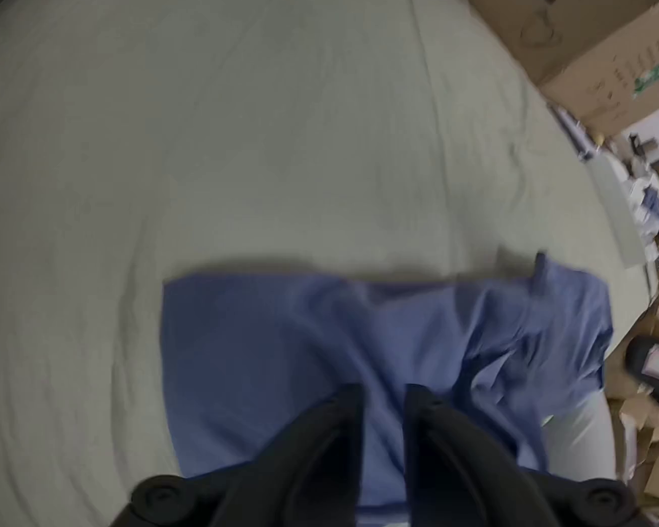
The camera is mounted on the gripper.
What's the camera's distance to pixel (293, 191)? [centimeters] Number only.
19
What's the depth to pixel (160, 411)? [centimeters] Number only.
13
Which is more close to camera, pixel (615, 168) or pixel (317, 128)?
pixel (317, 128)
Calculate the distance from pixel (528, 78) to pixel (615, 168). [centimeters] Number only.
31
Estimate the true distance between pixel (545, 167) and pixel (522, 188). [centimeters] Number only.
12
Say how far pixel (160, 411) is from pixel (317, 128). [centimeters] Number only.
22
